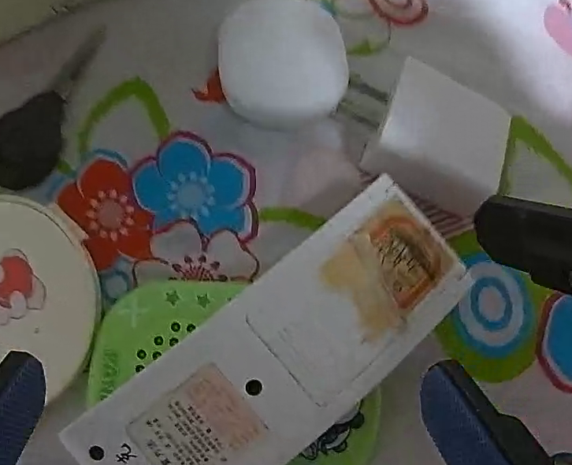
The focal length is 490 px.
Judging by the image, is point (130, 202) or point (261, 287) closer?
point (261, 287)

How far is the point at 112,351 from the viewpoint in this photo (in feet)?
0.452

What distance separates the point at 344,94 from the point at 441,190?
5.3 cm

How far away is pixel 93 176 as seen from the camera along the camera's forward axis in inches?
6.21

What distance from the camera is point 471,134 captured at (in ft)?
0.515

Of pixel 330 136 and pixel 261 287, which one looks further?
pixel 330 136

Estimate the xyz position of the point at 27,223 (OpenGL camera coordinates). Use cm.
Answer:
(-8.4, 0.3, -14.1)

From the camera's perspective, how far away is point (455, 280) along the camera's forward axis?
137mm

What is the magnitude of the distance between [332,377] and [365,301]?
0.073 feet

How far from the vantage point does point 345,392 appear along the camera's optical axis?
4.87 inches

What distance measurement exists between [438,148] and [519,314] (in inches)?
2.87

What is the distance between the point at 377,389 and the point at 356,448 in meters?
0.020

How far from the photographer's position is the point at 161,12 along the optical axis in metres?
0.179

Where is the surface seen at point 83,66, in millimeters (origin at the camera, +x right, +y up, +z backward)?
(-77, 65, -168)

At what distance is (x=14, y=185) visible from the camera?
150 mm

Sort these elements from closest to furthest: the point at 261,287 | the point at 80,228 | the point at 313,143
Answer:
the point at 261,287
the point at 80,228
the point at 313,143

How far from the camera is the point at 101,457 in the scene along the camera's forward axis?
110 mm

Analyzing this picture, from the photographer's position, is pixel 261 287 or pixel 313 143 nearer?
pixel 261 287

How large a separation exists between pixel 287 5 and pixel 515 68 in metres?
0.113

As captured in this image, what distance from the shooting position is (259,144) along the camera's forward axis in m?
0.170

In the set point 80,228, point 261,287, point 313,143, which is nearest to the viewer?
point 261,287

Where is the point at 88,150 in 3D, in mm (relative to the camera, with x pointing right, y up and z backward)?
(-70, 29, -160)

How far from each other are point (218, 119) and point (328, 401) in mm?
104
